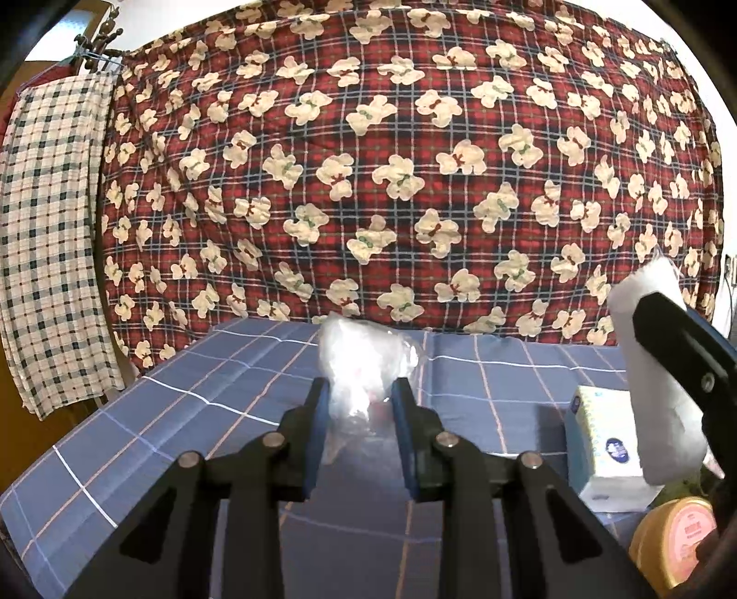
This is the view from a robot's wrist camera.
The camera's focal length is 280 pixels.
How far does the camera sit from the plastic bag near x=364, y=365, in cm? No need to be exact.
Around 12 centimetres.
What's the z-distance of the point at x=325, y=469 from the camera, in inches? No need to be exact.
The camera is 8 inches from the point at x=325, y=469.
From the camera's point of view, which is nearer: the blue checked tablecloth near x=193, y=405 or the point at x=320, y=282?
the blue checked tablecloth near x=193, y=405
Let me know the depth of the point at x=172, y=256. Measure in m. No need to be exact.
0.54 metres.
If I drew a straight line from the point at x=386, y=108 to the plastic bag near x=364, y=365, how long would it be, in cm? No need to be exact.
The distance is about 41 centimetres.
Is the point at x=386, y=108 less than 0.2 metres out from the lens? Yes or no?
No.
